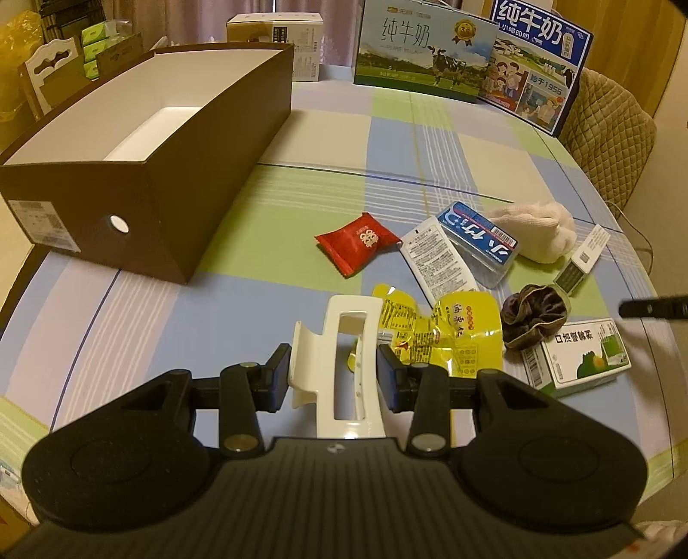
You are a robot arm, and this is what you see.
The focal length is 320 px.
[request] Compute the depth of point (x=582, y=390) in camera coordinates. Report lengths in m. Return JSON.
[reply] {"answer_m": 0.208}
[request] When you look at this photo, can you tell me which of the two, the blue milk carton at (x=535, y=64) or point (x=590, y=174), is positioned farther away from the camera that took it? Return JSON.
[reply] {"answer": "point (x=590, y=174)"}
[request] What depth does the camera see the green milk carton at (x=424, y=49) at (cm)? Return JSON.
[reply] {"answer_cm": 50.3}
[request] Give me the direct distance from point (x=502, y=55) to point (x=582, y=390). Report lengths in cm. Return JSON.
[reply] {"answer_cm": 67.6}
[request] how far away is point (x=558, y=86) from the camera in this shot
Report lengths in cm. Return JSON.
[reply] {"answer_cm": 48.1}
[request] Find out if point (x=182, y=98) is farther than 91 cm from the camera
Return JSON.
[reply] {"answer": false}
